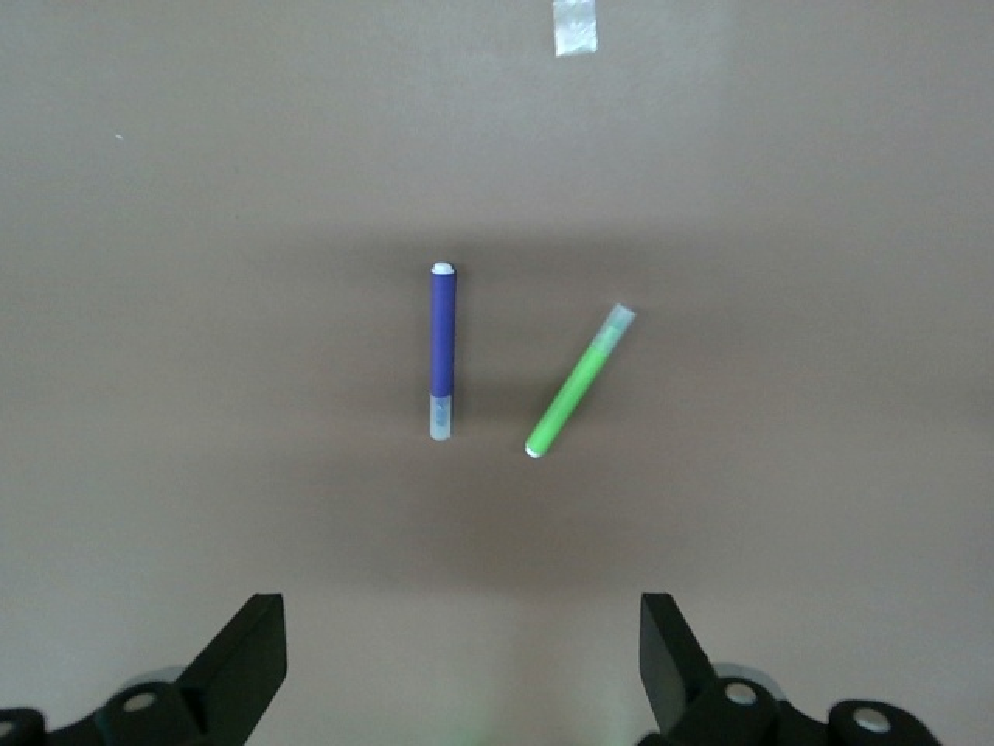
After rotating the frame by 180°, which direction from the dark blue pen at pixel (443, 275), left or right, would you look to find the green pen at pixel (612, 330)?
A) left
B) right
A
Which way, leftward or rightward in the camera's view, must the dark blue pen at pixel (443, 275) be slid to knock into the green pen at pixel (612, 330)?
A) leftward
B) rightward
B
